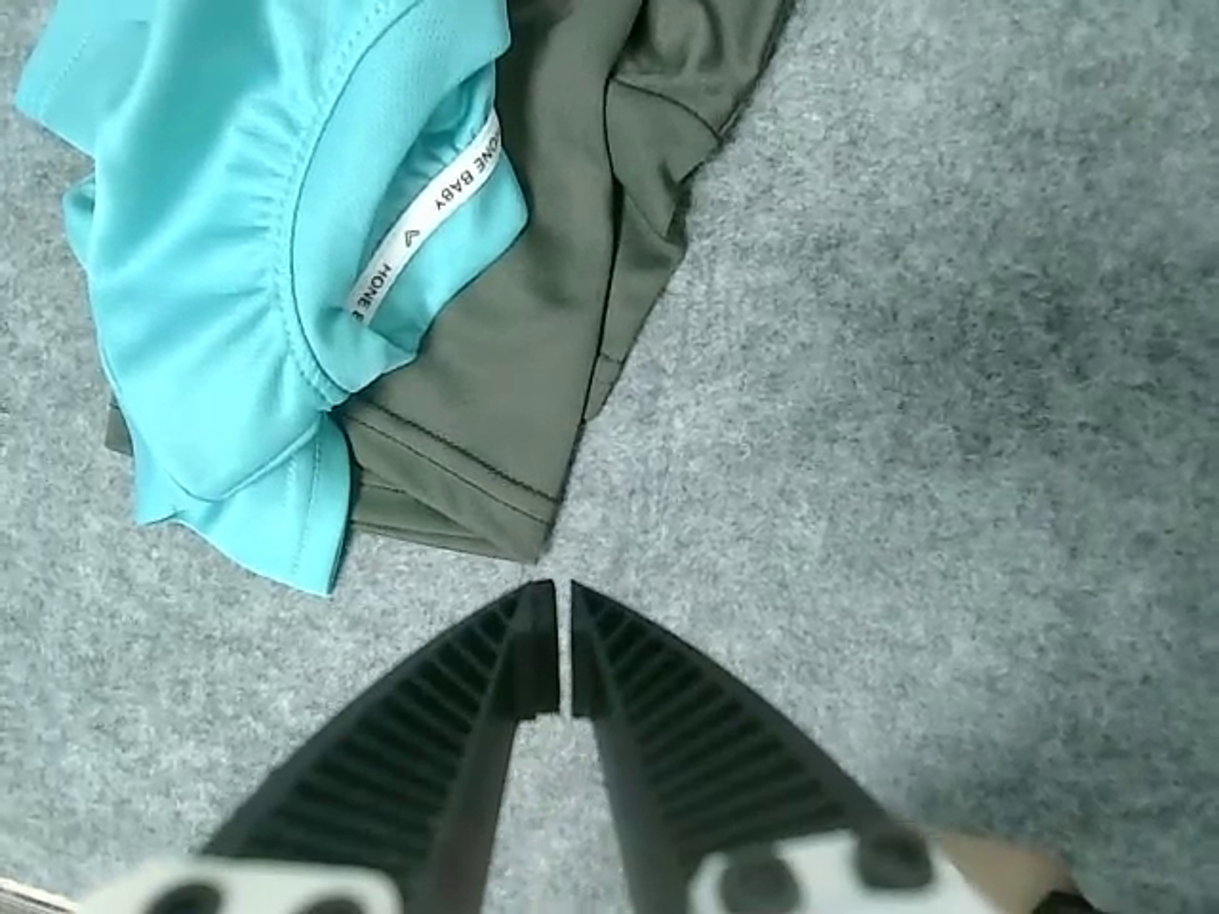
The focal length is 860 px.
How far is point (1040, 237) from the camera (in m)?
0.217
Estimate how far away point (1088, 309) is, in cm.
21.6
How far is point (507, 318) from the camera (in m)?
0.237
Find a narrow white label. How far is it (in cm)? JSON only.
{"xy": [423, 214], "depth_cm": 22.3}
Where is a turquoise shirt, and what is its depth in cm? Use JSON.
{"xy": [231, 250], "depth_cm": 21.0}
